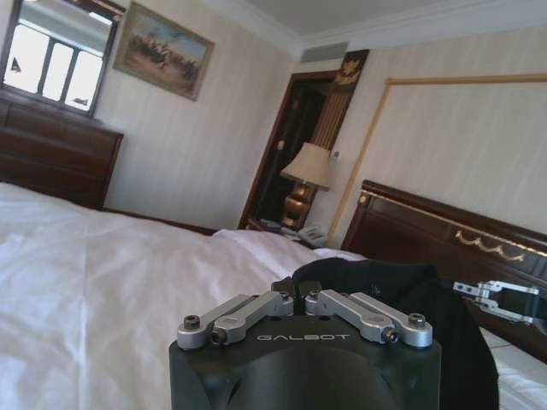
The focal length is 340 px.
Find the depth of the surface at (252, 205).
=> 12.9ft
What's the distance from my viewpoint to the surface at (174, 254)?
=> 4.3ft
Depth of the surface at (143, 153) from the viewer?
=> 11.0ft
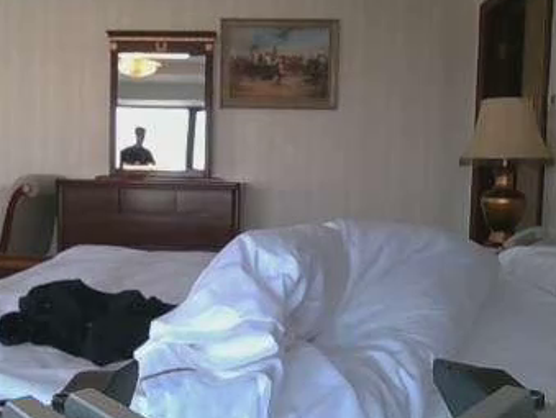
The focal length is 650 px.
Find the depth of the surface at (223, 56).
=> 14.4ft
What's the distance from my viewpoint to the surface at (527, 202)?
=> 11.2ft
Depth of the surface at (471, 4) from the viewer?
=> 14.4ft
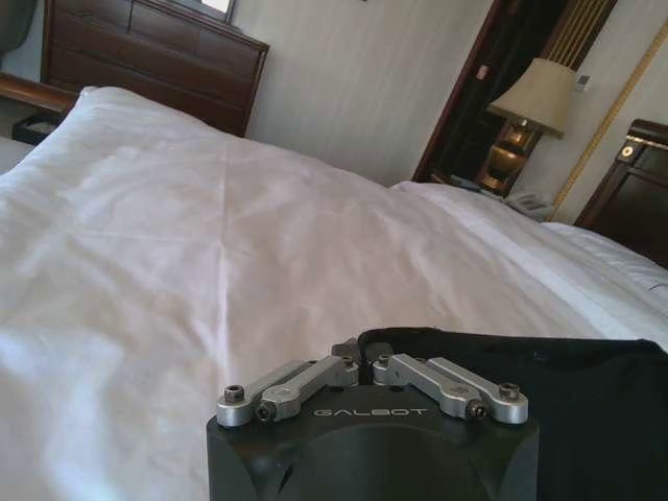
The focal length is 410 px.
Find the depth of the surface at (354, 139).
=> 11.0ft
What's the distance from my viewpoint to the surface at (579, 151)?
=> 7.0ft
Depth of the surface at (21, 40) from the viewer?
=> 7.8ft
